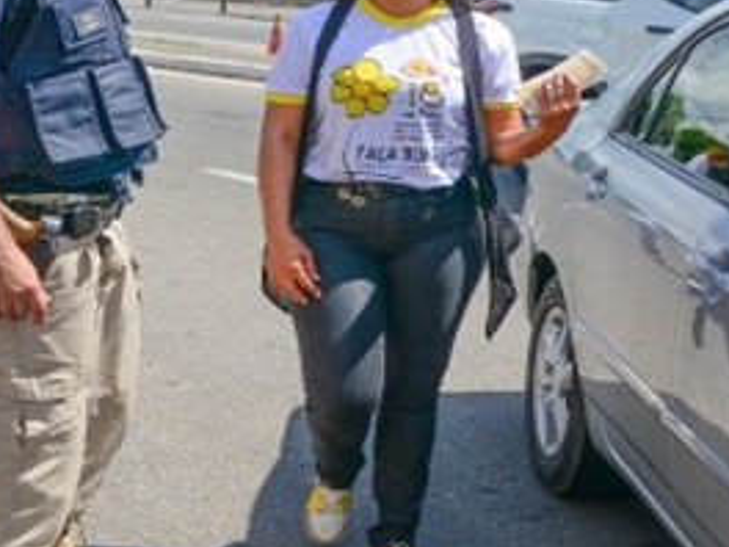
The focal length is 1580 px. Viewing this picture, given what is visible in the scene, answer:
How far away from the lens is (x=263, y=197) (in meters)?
3.77

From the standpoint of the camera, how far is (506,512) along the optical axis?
4.49 metres

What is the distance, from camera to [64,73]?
3120 millimetres

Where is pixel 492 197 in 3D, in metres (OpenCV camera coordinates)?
(0.31, -0.19, 3.88)

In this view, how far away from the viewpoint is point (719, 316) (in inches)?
127

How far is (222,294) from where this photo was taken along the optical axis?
23.2ft

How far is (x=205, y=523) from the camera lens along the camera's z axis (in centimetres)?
431

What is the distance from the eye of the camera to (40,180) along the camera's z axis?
3.20m

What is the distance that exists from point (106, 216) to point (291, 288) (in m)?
0.59

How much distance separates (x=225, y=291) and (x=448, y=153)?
139 inches

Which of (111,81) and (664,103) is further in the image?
(664,103)

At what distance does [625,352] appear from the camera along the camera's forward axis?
386 cm

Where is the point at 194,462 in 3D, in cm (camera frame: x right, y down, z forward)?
(-52, 57, 481)

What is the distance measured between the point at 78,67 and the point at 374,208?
868 millimetres

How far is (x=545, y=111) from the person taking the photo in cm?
369

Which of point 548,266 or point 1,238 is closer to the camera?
point 1,238

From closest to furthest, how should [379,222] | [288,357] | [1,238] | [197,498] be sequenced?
[1,238] < [379,222] < [197,498] < [288,357]

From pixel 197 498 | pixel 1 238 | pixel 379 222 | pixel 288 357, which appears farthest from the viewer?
pixel 288 357

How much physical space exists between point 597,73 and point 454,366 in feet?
8.11

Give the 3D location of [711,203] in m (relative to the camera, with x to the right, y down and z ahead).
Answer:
(0.78, -0.16, 3.57)

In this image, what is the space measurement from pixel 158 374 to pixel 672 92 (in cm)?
232

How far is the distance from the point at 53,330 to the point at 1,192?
302 millimetres

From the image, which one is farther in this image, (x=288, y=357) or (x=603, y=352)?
(x=288, y=357)
